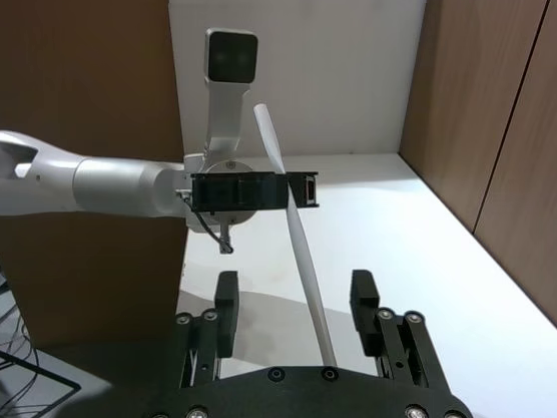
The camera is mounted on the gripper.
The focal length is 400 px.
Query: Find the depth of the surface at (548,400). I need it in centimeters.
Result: About 43.5cm.
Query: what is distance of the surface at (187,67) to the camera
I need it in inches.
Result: That's 32.2in.
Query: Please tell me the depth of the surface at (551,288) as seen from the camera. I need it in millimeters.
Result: Approximately 529mm.
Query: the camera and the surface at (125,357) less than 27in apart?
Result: No.
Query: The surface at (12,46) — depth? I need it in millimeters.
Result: Around 673mm.
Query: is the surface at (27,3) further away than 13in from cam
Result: Yes.
